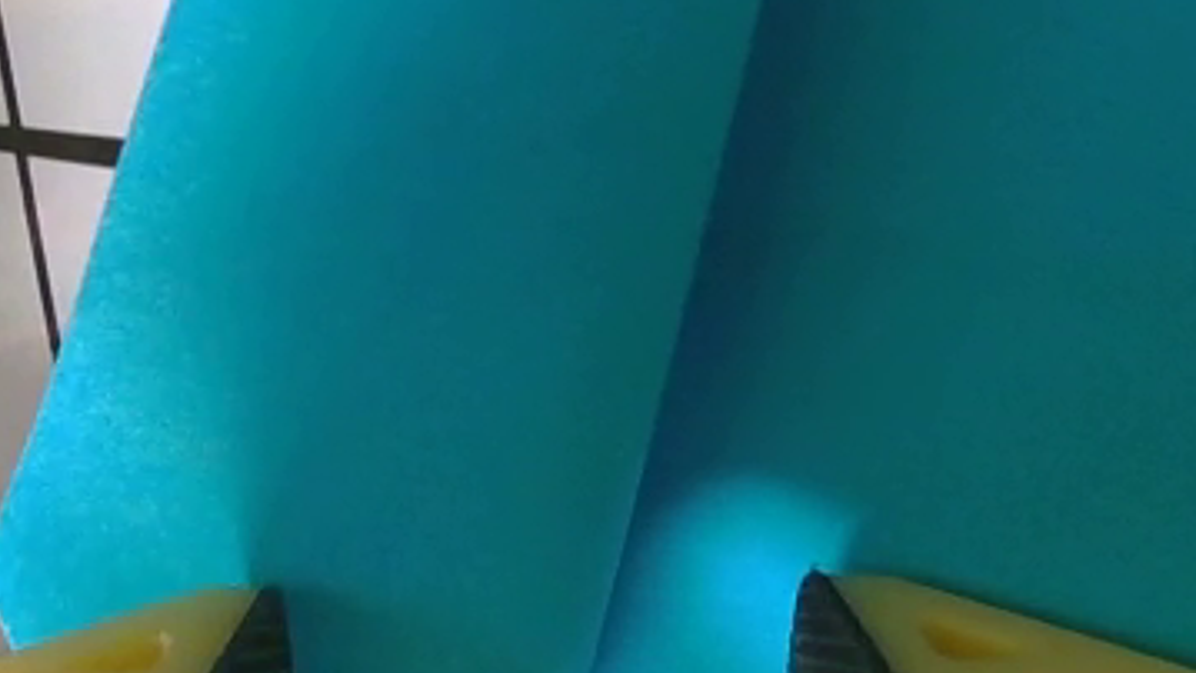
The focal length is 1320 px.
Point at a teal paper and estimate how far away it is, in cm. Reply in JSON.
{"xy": [364, 364], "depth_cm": 9.3}
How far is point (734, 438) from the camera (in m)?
0.097
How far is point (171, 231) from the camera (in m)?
0.097
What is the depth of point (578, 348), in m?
0.091
